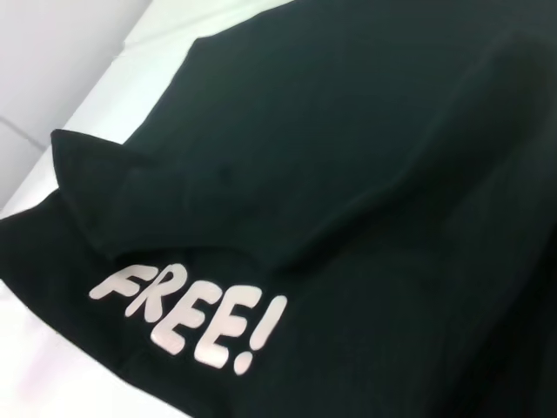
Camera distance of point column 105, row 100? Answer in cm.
~82.5 cm.

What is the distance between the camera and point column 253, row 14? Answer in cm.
~63.8 cm.

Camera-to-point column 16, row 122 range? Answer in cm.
~90.9 cm.

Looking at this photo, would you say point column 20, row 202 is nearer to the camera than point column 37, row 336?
Nope.

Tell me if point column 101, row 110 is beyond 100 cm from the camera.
Nope.

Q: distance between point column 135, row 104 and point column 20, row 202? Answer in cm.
~25.1 cm.

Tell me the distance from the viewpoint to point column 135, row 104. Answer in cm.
~72.3 cm.

